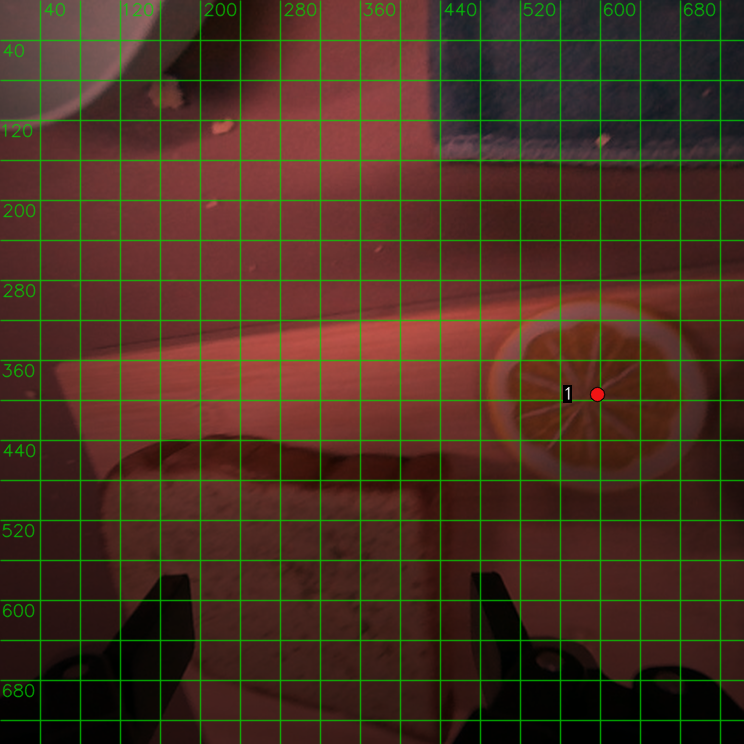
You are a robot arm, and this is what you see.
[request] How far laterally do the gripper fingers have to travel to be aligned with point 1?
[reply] Right: 7.5 cm.
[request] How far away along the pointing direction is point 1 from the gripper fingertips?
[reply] 1.0 cm.
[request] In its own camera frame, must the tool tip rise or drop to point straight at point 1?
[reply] Up.
